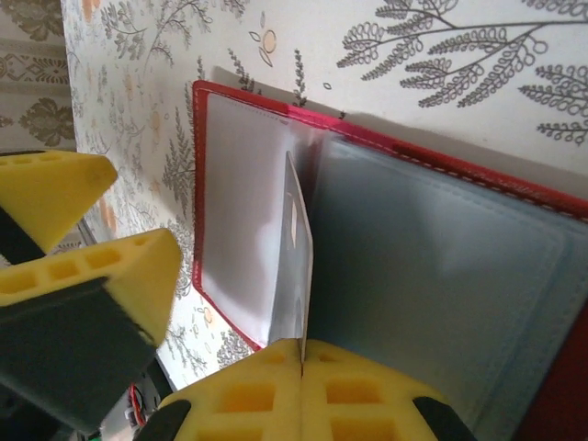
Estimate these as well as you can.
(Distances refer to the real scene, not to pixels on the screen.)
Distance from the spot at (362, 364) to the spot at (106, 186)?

18.8 cm

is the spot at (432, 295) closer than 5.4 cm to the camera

no

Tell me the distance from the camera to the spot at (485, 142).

7.2 cm

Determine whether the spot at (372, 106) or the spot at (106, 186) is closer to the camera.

the spot at (372, 106)

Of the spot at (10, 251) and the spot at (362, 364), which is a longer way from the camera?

the spot at (10, 251)

